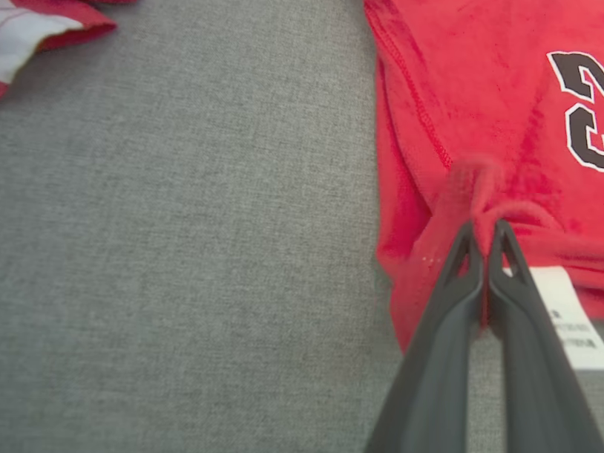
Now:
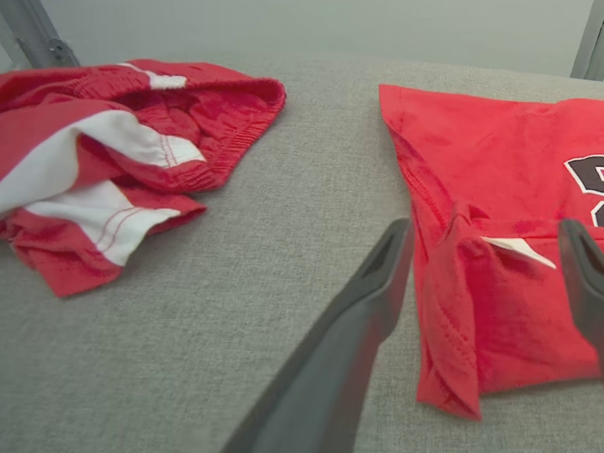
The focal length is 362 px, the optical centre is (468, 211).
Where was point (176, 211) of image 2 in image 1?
[76, 22]
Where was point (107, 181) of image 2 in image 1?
out of view
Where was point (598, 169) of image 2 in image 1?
[580, 69]
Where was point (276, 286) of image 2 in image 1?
[211, 135]
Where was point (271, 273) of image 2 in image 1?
[204, 119]
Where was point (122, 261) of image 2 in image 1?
[6, 78]
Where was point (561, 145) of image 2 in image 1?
[547, 32]
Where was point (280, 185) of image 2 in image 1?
[214, 12]
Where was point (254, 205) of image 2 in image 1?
[179, 31]
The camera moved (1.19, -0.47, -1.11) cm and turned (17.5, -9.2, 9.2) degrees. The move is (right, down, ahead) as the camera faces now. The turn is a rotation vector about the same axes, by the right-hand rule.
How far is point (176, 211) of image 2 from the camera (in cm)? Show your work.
Same point in image 1: (76, 22)
Lens distortion: too large to triangulate
Estimated depth ≈ 18.2 cm
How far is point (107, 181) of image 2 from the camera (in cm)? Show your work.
Same point in image 1: out of view, so can't triangulate
Estimated depth ≈ 17.5 cm
